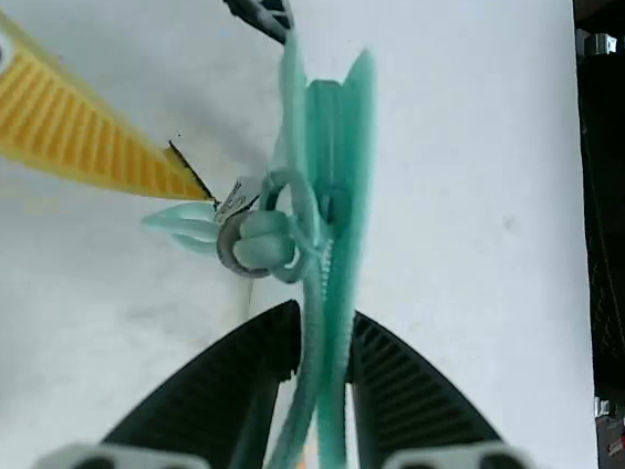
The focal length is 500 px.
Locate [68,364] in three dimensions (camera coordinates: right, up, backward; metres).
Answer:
(-0.125, -0.067, -0.264)

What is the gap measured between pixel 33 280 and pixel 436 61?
1.069 ft

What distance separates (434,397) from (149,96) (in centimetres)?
24.9

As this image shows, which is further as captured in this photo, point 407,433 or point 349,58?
point 349,58

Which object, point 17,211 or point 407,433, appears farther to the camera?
point 17,211

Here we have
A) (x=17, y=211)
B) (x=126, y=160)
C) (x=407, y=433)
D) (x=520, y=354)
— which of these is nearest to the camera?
(x=407, y=433)

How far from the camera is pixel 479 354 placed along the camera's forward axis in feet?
1.405

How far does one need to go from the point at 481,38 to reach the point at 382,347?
0.400m

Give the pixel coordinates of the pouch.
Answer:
[327, 166]

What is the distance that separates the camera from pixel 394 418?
0.091 m

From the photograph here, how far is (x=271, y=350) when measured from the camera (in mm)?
114

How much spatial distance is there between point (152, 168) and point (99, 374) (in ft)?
0.569

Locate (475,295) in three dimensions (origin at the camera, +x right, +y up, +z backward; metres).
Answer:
(0.141, -0.053, -0.426)

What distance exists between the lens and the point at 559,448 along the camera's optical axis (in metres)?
0.490

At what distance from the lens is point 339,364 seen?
117 mm

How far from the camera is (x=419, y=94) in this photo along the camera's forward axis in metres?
0.394

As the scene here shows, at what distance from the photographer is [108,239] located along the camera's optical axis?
274 millimetres

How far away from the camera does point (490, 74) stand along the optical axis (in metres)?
0.438
